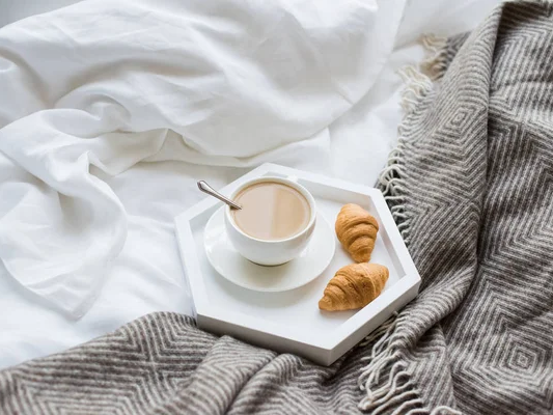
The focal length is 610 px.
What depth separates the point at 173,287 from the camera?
0.73 metres

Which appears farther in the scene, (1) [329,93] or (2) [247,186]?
(1) [329,93]

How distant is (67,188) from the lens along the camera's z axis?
0.75 meters

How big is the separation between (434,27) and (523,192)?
42 cm

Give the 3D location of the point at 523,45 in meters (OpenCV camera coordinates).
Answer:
(0.35, -0.23, 0.89)

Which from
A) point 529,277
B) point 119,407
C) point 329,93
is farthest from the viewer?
point 329,93

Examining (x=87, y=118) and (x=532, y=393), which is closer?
(x=532, y=393)

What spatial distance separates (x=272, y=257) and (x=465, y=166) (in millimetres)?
284

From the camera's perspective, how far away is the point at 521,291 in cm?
72

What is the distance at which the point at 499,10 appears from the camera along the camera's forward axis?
3.01 feet

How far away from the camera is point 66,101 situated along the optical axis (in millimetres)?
802

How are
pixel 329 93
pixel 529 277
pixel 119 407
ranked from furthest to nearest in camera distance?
pixel 329 93
pixel 529 277
pixel 119 407

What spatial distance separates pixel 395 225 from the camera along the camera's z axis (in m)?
0.78

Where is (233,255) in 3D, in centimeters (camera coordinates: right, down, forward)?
(-5, 6, 75)

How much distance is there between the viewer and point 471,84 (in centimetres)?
84

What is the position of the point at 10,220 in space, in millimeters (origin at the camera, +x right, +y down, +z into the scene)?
(-311, 15, 714)

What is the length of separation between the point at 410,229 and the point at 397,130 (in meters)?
0.19

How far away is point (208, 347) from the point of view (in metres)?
0.67

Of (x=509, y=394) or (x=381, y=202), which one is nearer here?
(x=509, y=394)

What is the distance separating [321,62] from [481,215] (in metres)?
0.31

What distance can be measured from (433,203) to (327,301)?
203mm

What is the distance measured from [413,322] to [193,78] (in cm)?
42

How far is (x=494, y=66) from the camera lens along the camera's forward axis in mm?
890
